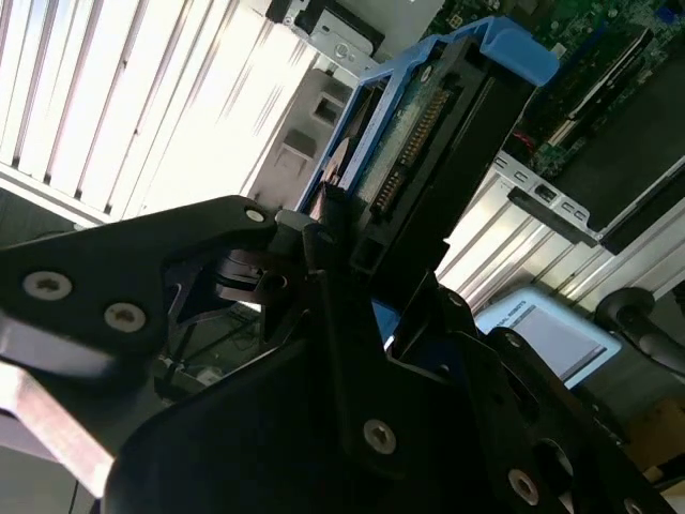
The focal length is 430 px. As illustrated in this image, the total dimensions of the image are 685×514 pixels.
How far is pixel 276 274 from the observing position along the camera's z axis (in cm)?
11.0

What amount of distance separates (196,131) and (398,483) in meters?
0.516

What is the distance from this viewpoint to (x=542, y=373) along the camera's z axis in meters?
0.111

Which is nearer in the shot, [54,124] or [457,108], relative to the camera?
[457,108]

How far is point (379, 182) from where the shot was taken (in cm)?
12.7

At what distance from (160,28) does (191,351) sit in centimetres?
135.3

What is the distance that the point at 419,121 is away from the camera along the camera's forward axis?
119 millimetres

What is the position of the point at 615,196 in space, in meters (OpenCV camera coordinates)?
(0.256, -0.054, 0.391)

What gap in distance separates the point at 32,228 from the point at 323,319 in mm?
1854

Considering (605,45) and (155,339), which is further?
(605,45)

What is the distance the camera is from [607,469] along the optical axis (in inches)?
3.38

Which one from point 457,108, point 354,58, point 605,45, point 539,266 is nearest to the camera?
point 457,108

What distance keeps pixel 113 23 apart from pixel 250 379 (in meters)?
0.517

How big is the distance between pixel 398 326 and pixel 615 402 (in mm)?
2356

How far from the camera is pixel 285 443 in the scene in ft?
0.211

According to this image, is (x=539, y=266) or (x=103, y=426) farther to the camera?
(x=539, y=266)

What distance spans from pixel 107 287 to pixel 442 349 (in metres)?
0.074

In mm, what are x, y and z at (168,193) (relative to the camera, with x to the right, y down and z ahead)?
(-225, -81, 556)

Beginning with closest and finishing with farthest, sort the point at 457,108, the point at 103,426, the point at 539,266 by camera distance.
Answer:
the point at 103,426
the point at 457,108
the point at 539,266

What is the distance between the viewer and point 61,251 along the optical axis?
2.87 inches

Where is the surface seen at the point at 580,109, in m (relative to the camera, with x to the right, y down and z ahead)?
(0.229, -0.139, 0.402)

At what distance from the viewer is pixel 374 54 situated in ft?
1.002

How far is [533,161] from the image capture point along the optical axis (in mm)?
500
